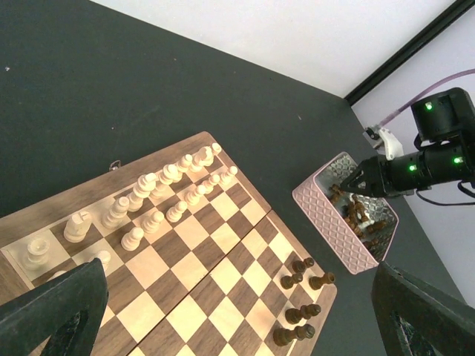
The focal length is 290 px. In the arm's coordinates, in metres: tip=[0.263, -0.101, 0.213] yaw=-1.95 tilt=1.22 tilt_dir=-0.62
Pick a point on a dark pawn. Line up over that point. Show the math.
Dark pawn: at (287, 281)
Going straight down, the gripper lands: below the image
Gap right in the image ≈ 0.179 m
Gap up in the image ≈ 0.093 m
Image right, in the arm's axes = (cos(yaw), sin(yaw)) = (cos(-1.95), sin(-1.95)) = (-0.370, -0.929)
Image up, in the arm's axes = (-sin(yaw), cos(yaw)) = (0.929, -0.370)
Move = gap right × image right + gap up × image up = 0.179 × (-0.370, -0.929) + 0.093 × (0.929, -0.370) = (0.020, -0.201) m
Goal = tip + move = (0.263, -0.101) + (0.020, -0.201) = (0.283, -0.302) m
Distance to move = √(0.020² + (-0.201)²) = 0.202 m
Already lined up (within 0.02 m)? 0.202 ≥ 0.02, so no
